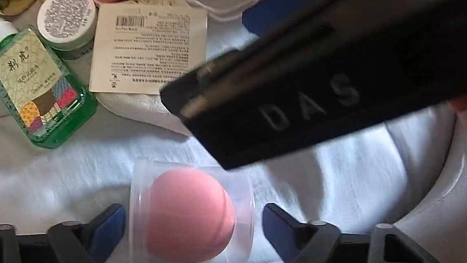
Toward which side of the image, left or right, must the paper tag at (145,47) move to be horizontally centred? Right.
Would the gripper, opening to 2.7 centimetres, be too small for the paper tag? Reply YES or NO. YES.
